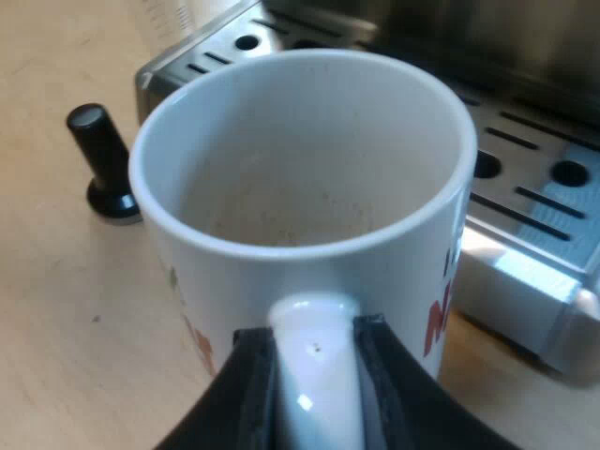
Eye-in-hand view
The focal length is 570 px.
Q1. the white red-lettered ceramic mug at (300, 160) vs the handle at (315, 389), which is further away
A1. Farther: the white red-lettered ceramic mug

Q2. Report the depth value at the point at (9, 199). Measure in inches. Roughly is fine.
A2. The camera is 16 inches from the point at (9, 199).

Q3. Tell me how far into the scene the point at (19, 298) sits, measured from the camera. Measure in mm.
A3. About 342 millimetres from the camera.

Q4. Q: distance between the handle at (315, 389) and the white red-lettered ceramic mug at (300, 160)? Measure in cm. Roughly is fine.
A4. Approximately 10 centimetres.

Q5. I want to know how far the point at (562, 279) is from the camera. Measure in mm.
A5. Maybe 248 millimetres.

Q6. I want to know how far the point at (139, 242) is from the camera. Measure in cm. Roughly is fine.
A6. 36 centimetres or so.

